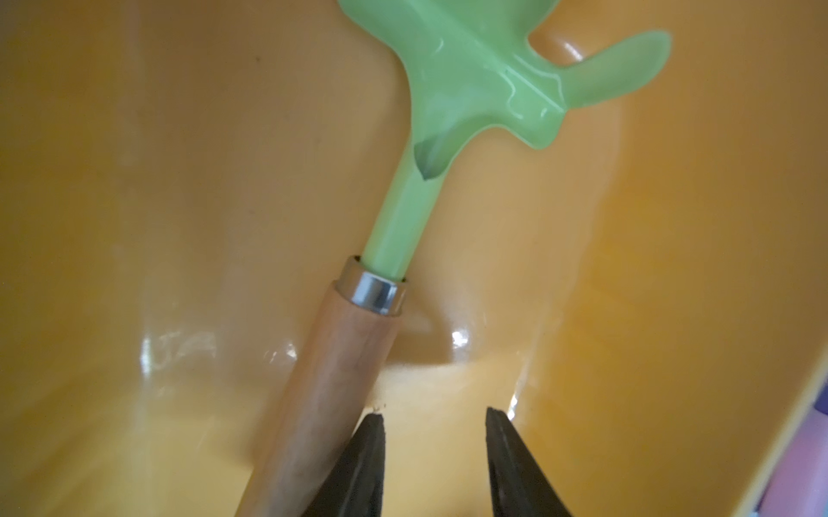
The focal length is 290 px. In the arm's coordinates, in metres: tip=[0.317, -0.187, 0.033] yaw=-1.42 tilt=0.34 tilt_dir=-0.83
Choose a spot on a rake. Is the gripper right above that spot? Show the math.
Rake: pixel (340, 359)
Where the gripper would land: (419, 401)
Offset right in the image ~ -0.024 m
Offset up in the image ~ 0.033 m
Image right, in the arm's axes = (cos(yaw), sin(yaw)) = (cos(-1.42), sin(-1.42)) = (0.150, -0.989)
Image up, in the arm's axes = (-sin(yaw), cos(yaw)) = (0.989, 0.150)
Move = offset right * image right + offset up * image up = -0.024 * (0.150, -0.989) + 0.033 * (0.989, 0.150) = (0.029, 0.029) m
Target = tip + move = (0.317, -0.187) + (0.029, 0.029) = (0.346, -0.158) m
Distance to move = sqrt(0.029**2 + 0.029**2) = 0.041 m
Lined up (within 0.02 m)? 0.041 >= 0.02, so no
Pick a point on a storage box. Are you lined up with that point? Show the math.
Storage box: pixel (135, 188)
Where the gripper would land: (419, 401)
Offset right in the image ~ -0.066 m
Offset up in the image ~ 0.071 m
Image right, in the arm's axes = (cos(yaw), sin(yaw)) = (cos(-1.42), sin(-1.42)) = (0.150, -0.989)
Image up, in the arm's axes = (-sin(yaw), cos(yaw)) = (0.989, 0.150)
Move = offset right * image right + offset up * image up = -0.066 * (0.150, -0.989) + 0.071 * (0.989, 0.150) = (0.060, 0.076) m
Target = tip + move = (0.317, -0.187) + (0.060, 0.076) = (0.377, -0.111) m
Distance to move = sqrt(0.060**2 + 0.076**2) = 0.097 m
Lined up (within 0.02 m)? 0.097 >= 0.02, so no
